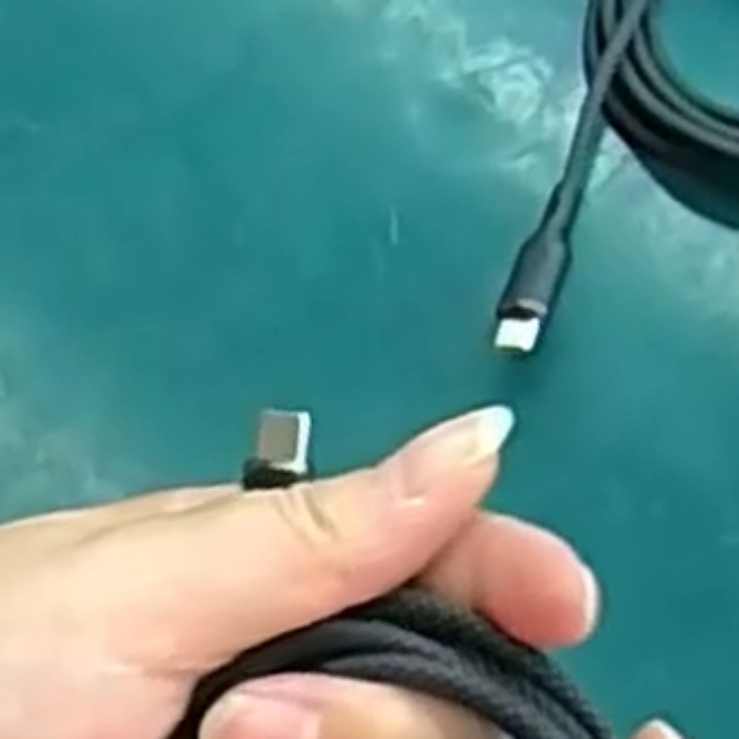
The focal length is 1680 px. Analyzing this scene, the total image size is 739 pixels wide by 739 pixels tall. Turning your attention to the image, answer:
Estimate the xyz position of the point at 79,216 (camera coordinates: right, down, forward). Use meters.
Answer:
(-0.064, -0.034, 0.366)

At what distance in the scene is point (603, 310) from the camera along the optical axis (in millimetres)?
346

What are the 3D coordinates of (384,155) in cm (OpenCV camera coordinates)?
(0.3, -4.7, 36.7)

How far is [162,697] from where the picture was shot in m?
0.226

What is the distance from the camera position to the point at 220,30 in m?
0.374

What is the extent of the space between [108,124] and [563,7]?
10.5 cm

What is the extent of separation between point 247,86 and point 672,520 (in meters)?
0.133

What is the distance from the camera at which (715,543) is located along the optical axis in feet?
1.092

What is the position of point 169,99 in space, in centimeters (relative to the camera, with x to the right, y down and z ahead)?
(-4.5, -6.0, 37.1)

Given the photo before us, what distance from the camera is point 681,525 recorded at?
334mm

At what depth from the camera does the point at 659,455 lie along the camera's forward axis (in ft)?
1.112

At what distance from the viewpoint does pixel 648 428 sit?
34.0cm

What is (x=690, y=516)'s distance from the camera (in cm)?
33.5

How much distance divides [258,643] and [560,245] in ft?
0.433

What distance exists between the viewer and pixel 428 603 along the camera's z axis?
0.777ft
